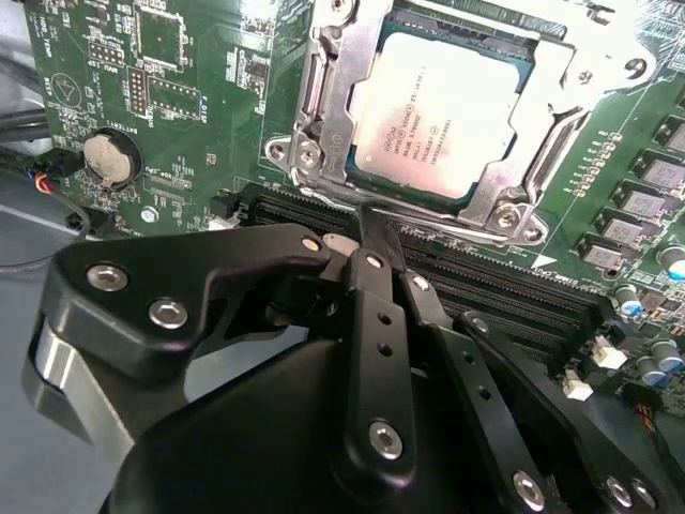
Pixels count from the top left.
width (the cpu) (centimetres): 4.9
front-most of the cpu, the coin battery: cpu
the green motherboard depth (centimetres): 15.5
